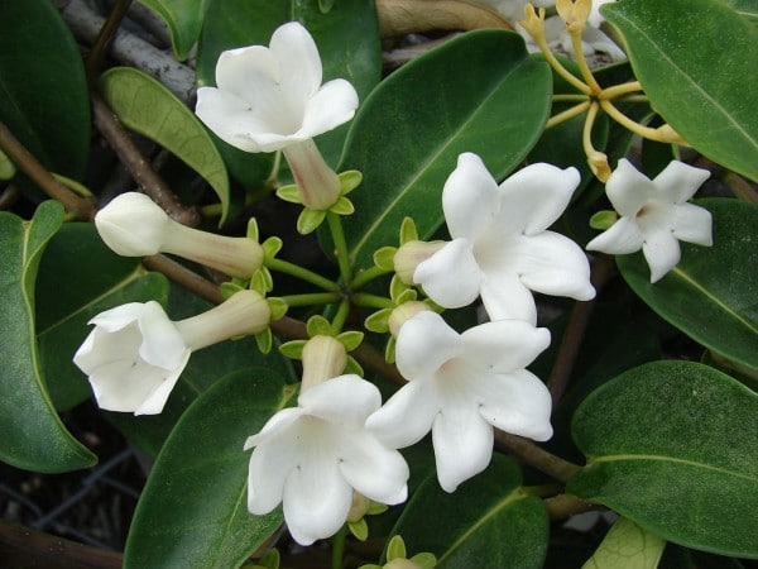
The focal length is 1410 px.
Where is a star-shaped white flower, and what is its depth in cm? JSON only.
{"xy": [465, 391], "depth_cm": 28.5}
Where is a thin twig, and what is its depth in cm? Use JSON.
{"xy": [576, 331], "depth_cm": 35.4}
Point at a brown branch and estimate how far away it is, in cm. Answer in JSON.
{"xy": [139, 165], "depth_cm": 35.8}
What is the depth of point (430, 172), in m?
0.326
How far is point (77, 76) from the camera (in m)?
0.357
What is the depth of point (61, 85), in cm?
35.9
